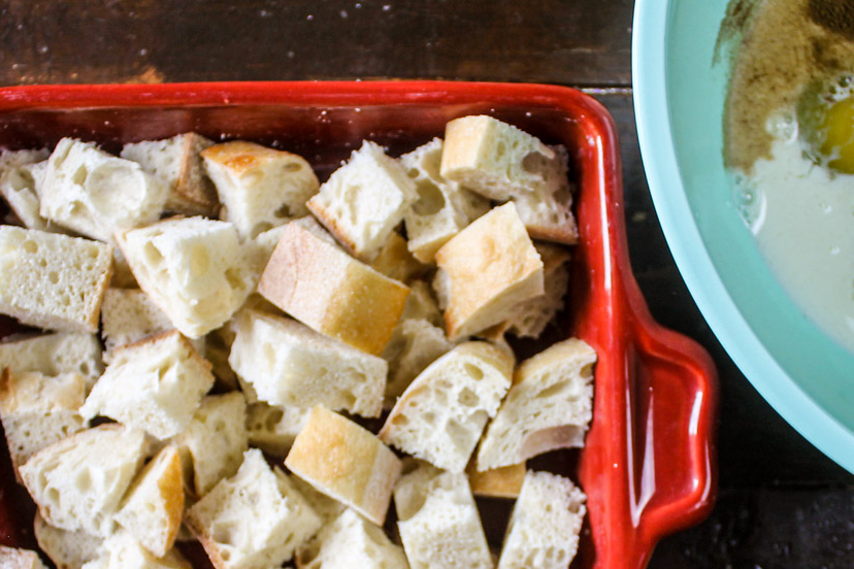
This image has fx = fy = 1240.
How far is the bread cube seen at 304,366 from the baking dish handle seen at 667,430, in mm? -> Approximately 122 millimeters.
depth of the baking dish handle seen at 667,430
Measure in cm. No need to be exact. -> The camera is 41 centimeters from the baking dish handle seen at 667,430.
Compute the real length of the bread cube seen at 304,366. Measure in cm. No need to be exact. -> Maybe 5 centimeters.
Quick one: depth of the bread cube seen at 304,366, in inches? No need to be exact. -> Looks like 16 inches.
